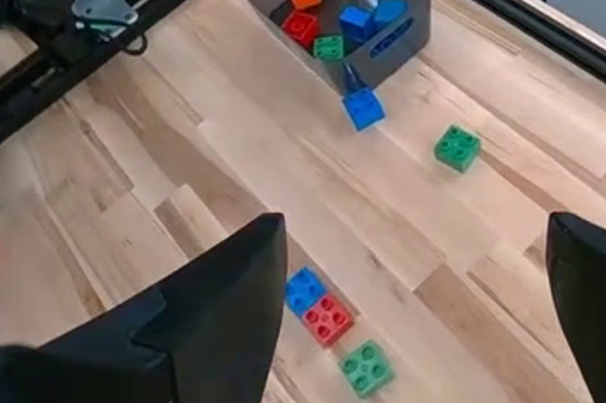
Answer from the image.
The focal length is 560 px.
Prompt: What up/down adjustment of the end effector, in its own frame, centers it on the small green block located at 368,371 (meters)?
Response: You'd move 0.272 m down.

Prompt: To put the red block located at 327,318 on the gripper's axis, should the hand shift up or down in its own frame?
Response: You'd move down.

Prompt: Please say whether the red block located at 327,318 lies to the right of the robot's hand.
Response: nope

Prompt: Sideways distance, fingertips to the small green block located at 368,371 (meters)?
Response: That's 0.012 m left.

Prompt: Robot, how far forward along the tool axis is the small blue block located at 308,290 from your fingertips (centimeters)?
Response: 31.1 cm along the approach axis.

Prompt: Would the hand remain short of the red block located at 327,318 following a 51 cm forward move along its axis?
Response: nope

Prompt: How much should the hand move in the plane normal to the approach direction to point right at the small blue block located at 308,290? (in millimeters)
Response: You'd move 64 mm left and 236 mm down.

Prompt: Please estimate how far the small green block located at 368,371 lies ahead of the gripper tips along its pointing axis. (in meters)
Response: 0.254 m from the fingertips.

